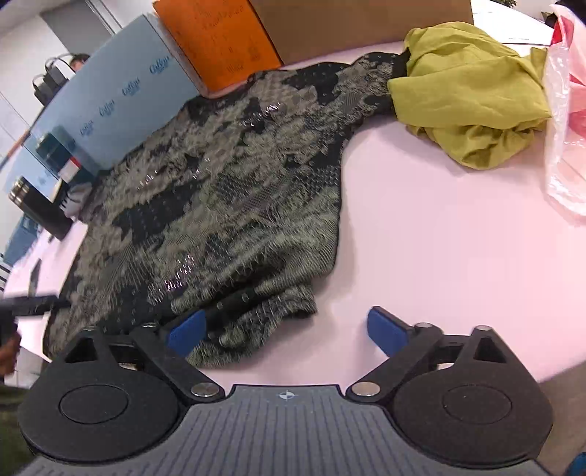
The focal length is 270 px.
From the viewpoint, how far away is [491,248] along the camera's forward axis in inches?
5.73

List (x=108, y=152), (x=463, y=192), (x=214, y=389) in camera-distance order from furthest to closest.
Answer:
(x=108, y=152) > (x=463, y=192) > (x=214, y=389)

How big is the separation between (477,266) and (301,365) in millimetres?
130

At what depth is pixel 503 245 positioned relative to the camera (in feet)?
0.47

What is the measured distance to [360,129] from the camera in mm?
264

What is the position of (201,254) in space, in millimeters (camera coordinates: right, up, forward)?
(-83, -9, 252)

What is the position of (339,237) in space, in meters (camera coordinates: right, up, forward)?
(0.038, 0.006, 0.201)

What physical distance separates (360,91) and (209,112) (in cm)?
31.4

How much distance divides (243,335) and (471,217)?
18.2cm

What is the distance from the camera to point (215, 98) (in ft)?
1.69

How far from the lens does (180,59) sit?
44.4cm

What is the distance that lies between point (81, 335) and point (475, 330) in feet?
0.45

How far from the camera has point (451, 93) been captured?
16.4 centimetres

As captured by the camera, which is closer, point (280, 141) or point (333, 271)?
point (333, 271)

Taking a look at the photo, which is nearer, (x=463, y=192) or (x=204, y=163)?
(x=463, y=192)

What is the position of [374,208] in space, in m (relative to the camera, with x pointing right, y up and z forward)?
(0.067, 0.029, 0.204)

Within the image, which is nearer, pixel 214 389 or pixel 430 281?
pixel 214 389

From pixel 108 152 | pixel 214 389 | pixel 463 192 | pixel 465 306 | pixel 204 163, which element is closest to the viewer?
pixel 214 389

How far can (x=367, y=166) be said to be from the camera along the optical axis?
0.23 meters

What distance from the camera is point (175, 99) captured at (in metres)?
0.51

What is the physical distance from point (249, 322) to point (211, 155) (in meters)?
0.27

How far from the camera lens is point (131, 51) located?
39.5 centimetres

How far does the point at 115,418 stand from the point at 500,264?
20.0 cm
